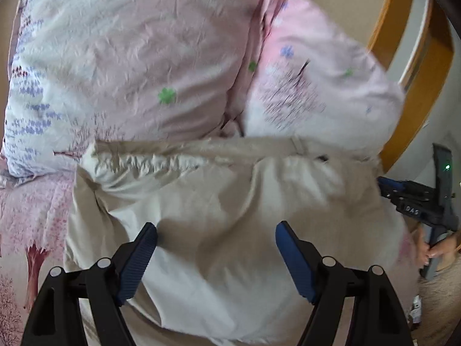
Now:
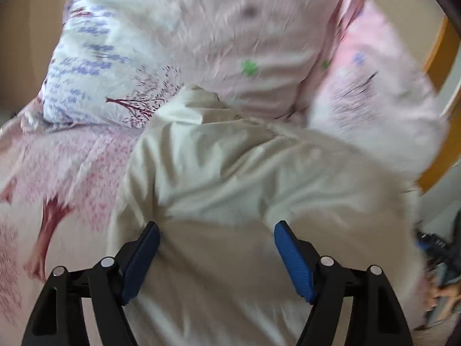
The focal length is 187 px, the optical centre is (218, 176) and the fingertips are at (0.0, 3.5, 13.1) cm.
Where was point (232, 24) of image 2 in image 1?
[143, 58]
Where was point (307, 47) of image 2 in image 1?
[227, 55]
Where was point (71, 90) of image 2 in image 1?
[25, 149]
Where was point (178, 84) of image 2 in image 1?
[106, 128]
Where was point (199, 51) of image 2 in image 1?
[117, 94]
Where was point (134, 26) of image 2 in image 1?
[61, 83]
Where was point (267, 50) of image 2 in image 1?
[182, 73]
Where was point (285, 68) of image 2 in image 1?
[204, 83]
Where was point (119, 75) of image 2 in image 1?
[58, 130]
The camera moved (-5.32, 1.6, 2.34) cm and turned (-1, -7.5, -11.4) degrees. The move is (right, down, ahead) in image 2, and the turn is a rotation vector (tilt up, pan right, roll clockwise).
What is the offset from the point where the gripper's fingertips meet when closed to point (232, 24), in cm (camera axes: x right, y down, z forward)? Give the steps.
Match in image 1: (143, 58)
Lens distortion: too large to triangulate
Depth by eye ≈ 16.2 cm
Right of the camera ≈ 1.6 cm
Down from the camera ≈ -17.5 cm
From the fingertips = (right, down, depth) - fingertips = (1.6, -17.5, 16.2) - (0.0, 3.5, 13.1) = (1.6, -21.0, 3.1) cm
Would closing now pinch that exact spot? no
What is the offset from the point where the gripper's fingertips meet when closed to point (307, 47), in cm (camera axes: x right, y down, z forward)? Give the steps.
Match in image 1: (227, 55)
Lens distortion: too large to triangulate
Depth by eye ≈ 20.1 cm
Right of the camera ≈ 13.0 cm
Down from the camera ≈ -18.8 cm
From the fingertips = (right, down, depth) - fingertips = (13.0, -18.8, 20.1) - (0.0, 3.5, 13.1) = (13.0, -22.3, 7.0) cm
Would closing now pinch that exact spot? no
